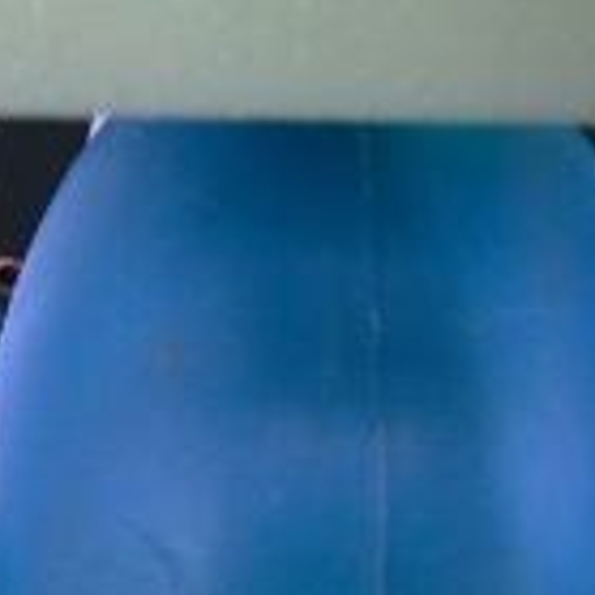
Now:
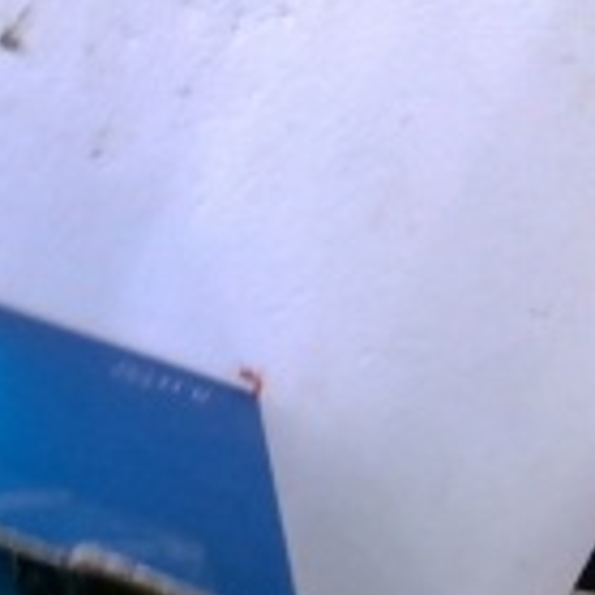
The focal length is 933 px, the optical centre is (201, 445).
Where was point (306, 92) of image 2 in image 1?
hidden
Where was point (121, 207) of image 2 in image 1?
out of view
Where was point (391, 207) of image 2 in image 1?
hidden
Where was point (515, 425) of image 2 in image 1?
hidden
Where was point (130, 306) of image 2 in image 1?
out of view
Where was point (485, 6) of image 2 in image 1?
hidden
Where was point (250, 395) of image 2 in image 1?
out of view
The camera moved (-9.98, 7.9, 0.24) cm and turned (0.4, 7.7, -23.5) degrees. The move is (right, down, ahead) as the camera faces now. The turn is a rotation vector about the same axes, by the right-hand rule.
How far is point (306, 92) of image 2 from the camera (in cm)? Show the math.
Same point in image 1: hidden, so can't triangulate
Depth ≈ 29.8 cm
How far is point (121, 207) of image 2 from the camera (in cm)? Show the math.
Same point in image 1: out of view, so can't triangulate
Depth ≈ 30.8 cm
